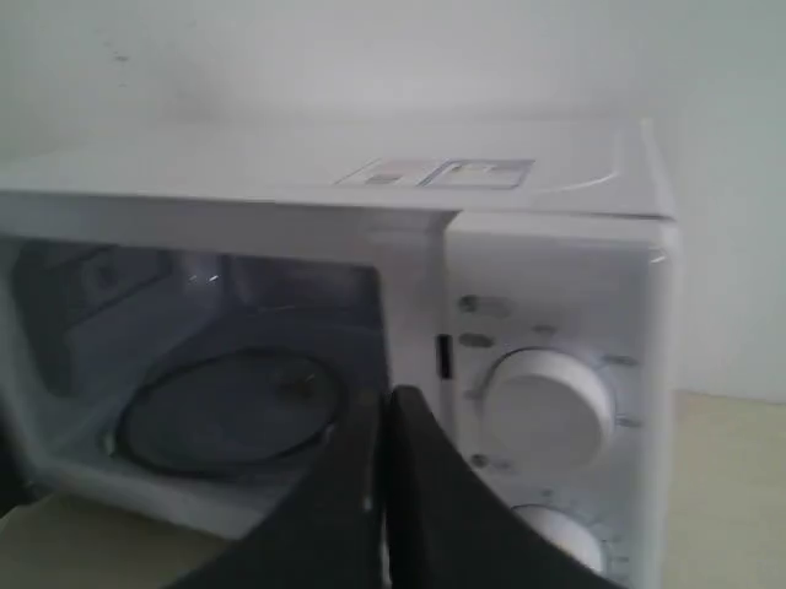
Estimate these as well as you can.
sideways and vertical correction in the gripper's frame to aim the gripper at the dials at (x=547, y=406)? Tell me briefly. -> Move 0.059 m right and 0.053 m down.
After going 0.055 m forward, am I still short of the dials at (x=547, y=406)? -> Yep.
